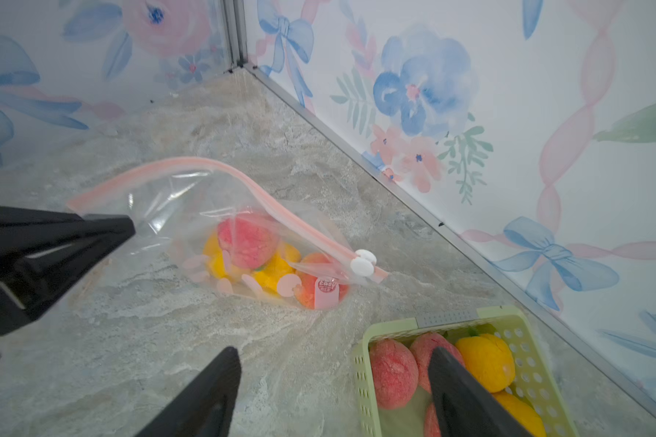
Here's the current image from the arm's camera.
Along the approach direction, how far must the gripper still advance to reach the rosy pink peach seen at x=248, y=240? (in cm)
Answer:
~14.4 cm.
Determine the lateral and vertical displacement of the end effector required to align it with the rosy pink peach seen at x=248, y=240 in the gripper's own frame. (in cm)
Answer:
8.8 cm to the left and 3.6 cm down.
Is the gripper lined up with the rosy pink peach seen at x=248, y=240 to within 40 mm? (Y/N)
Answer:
N.
